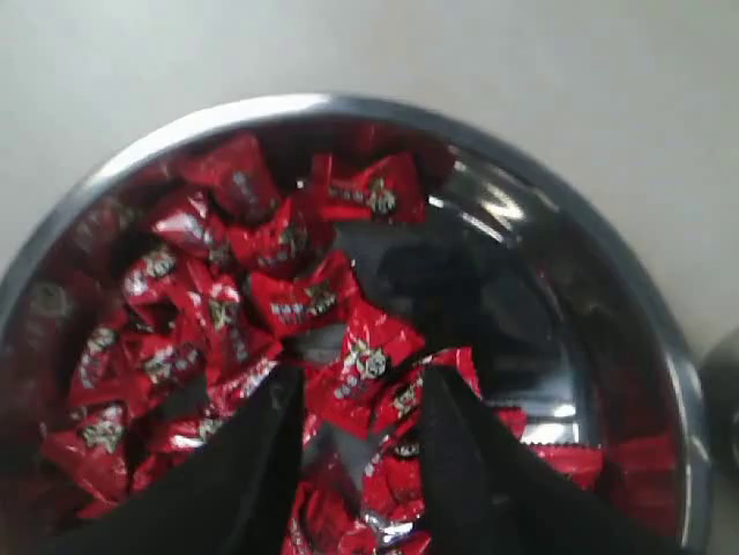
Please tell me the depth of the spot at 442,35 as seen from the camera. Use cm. 21.7
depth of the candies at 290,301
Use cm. 19.6
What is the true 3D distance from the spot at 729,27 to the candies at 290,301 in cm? 18.5
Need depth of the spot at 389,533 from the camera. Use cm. 18.7
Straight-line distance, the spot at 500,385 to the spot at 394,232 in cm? 6.6
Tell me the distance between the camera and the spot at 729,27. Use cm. 20.7
